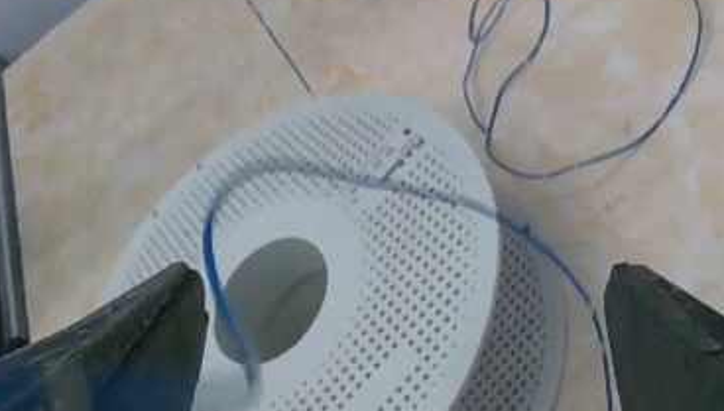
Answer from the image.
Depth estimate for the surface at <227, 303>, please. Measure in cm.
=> The surface at <227, 303> lies at roughly 36.2 cm from the camera.
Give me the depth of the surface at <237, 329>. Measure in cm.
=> The surface at <237, 329> is at a depth of 36.2 cm.
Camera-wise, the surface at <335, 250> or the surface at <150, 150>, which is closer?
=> In the comparison between the surface at <335, 250> and the surface at <150, 150>, the closer to the camera is the surface at <335, 250>.
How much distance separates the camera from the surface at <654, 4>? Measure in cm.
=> The camera sees the surface at <654, 4> at a depth of 39.8 cm.
